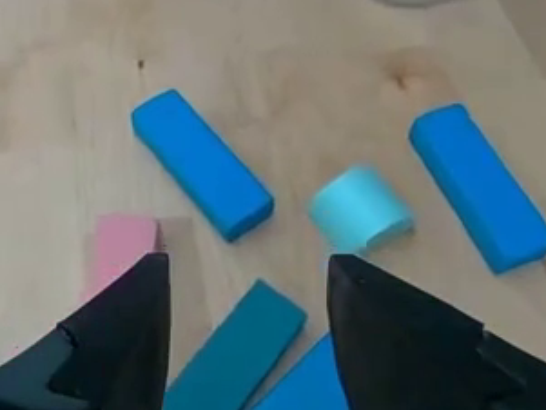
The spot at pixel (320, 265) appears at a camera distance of 10 in.
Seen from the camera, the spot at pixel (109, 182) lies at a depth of 10 in.
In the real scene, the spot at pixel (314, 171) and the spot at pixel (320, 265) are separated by 2 in, point to point.
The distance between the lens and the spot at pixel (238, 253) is 10 in.
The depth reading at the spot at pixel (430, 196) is 11 in.
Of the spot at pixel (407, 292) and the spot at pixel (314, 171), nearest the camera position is the spot at pixel (407, 292).
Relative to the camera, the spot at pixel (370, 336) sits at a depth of 4 in.
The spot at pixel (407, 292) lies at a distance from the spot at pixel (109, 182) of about 8 in.
